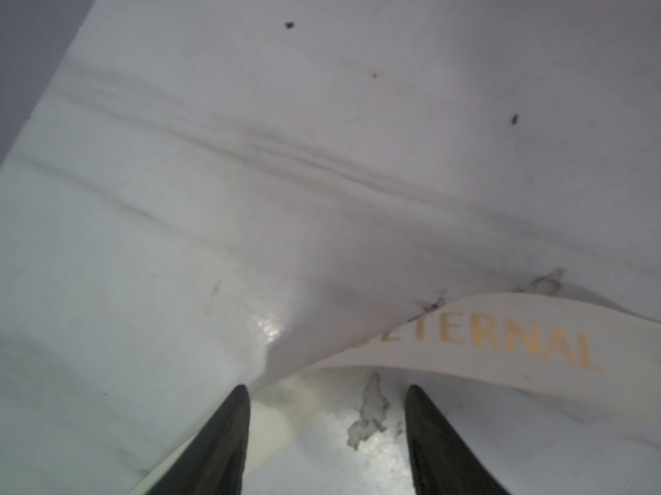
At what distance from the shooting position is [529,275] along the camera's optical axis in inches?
3.45

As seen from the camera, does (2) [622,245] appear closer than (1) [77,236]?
Yes

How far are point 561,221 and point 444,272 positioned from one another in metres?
0.036

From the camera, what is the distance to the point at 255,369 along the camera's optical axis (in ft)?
0.353

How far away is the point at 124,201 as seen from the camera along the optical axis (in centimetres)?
11.1

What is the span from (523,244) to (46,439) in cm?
21.4

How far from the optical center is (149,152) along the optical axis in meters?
0.107

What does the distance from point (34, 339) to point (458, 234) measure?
18.3cm

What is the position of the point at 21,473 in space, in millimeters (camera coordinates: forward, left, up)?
(135, 149, -102)

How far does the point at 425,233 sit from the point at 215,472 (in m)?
0.083

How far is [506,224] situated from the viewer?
8.7 cm

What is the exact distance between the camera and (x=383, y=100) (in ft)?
0.296

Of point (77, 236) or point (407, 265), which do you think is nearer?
point (407, 265)

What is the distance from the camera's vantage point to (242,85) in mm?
98

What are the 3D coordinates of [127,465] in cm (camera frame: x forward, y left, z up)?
(12.3, 8.9, -8.9)

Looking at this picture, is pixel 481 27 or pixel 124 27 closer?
pixel 481 27

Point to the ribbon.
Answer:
(496, 343)

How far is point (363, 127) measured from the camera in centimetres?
9.2
